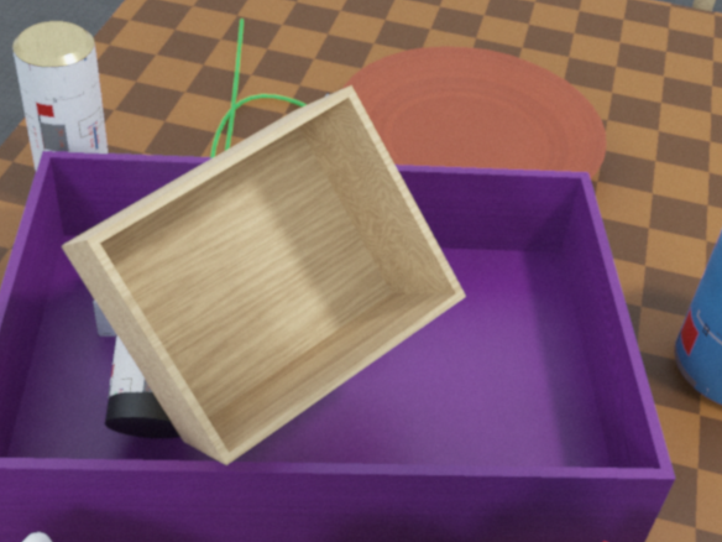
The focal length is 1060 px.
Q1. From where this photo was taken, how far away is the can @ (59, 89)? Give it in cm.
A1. 71.6 cm

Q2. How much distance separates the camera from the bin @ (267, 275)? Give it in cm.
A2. 63.2 cm

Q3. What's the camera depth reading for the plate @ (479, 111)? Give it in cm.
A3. 91.7 cm

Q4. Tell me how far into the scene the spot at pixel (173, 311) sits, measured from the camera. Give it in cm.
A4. 60.9 cm

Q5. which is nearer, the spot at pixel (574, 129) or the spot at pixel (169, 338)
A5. The spot at pixel (169, 338)

